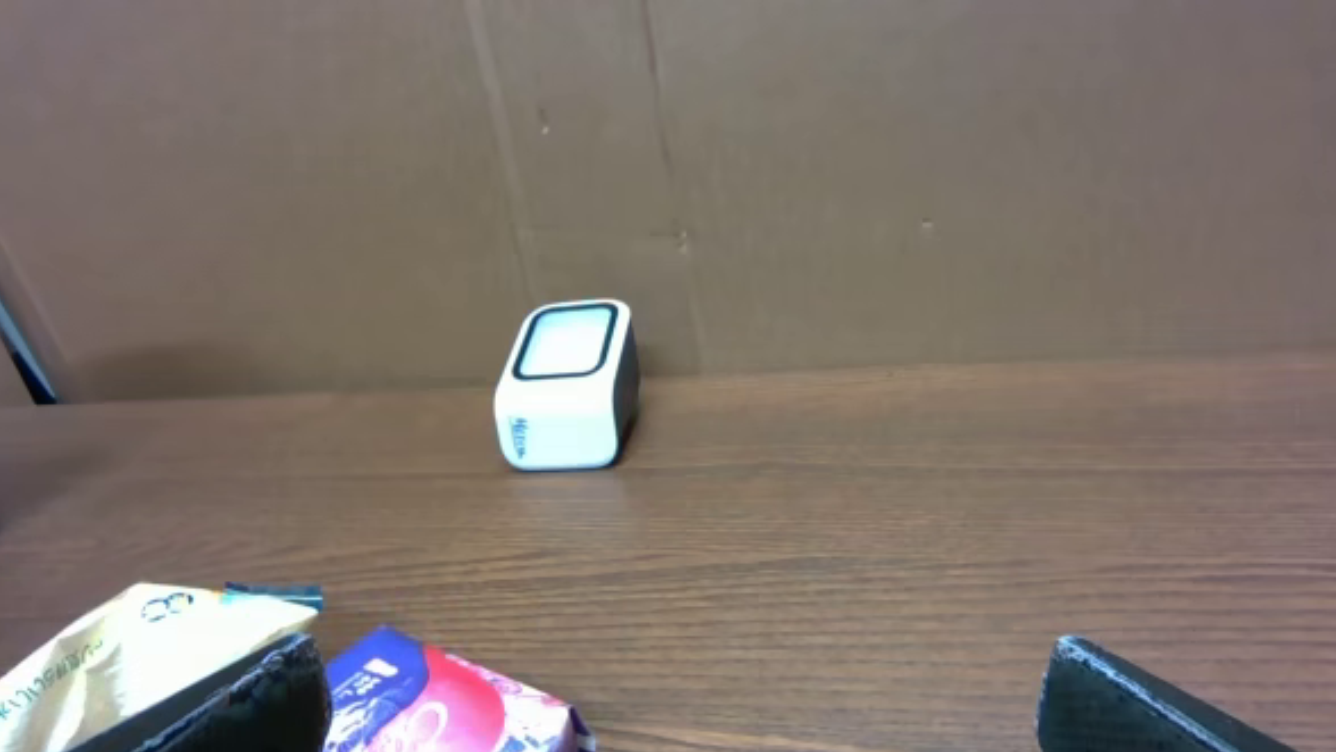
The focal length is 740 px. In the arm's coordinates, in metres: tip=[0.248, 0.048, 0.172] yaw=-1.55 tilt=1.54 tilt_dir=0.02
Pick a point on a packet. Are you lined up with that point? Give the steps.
Packet: at (169, 632)
Spot straight below the gripper: below the picture
Error right in the picture: about -0.259 m
Error up in the picture: about 0.185 m
Picture right, in the arm's axes = (cos(yaw), sin(yaw)) = (cos(-1.55), sin(-1.55)) = (0.021, -1.000)
Picture up, in the arm's axes = (-sin(yaw), cos(yaw)) = (1.000, 0.021)
Move = error right * picture right + error up * picture up = -0.259 * (0.021, -1.000) + 0.185 * (1.000, 0.021) = (0.180, 0.263) m
Target = tip + move = (0.248, 0.048) + (0.180, 0.263) = (0.428, 0.311) m
Distance to move = sqrt(0.180^2 + 0.263^2) = 0.319 m
Lined up (within 0.02 m)? 0.319 >= 0.02, so no
